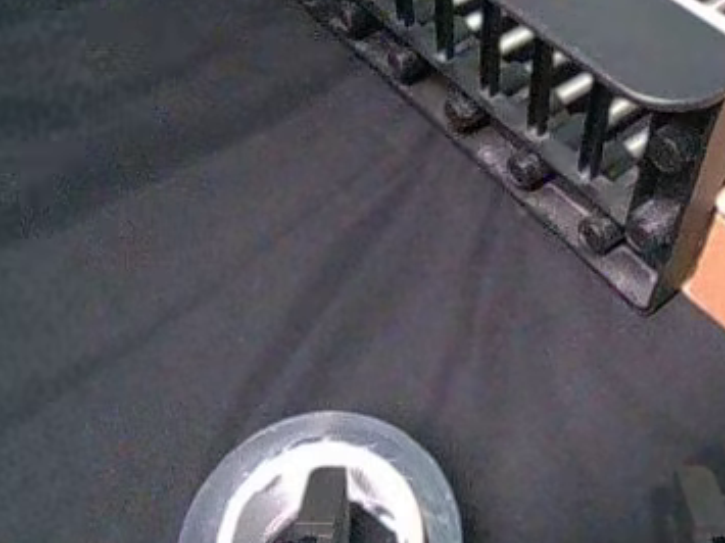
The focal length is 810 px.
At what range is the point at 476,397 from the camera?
21.3 centimetres

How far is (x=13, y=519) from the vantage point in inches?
8.26

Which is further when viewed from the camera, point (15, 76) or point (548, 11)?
point (15, 76)

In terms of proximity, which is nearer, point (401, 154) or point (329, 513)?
point (329, 513)

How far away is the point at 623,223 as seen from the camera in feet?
0.703

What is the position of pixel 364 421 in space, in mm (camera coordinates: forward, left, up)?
(187, -1, -34)

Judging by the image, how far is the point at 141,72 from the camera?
1.009ft

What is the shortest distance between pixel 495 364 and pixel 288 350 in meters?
0.057

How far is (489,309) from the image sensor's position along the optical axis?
0.751 feet

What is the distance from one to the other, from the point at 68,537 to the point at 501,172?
0.155 metres

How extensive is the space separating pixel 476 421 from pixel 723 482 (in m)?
0.064

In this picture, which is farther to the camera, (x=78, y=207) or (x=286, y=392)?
(x=78, y=207)

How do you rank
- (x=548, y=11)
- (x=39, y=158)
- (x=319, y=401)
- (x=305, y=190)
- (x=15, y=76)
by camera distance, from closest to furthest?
(x=548, y=11) < (x=319, y=401) < (x=305, y=190) < (x=39, y=158) < (x=15, y=76)

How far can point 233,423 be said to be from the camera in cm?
21.8

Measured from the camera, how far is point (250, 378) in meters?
0.225

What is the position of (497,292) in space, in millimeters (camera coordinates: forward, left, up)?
(232, -39, -6)

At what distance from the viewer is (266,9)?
32.4 centimetres

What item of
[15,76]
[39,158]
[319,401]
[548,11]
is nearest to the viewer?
[548,11]

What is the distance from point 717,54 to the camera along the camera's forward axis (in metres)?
0.154

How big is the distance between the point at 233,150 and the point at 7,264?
0.251 ft

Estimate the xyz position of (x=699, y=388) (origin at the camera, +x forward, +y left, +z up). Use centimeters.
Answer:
(20.6, -9.0, -3.2)

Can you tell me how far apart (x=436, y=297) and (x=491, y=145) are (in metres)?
0.059

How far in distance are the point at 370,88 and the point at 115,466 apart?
15.1 centimetres
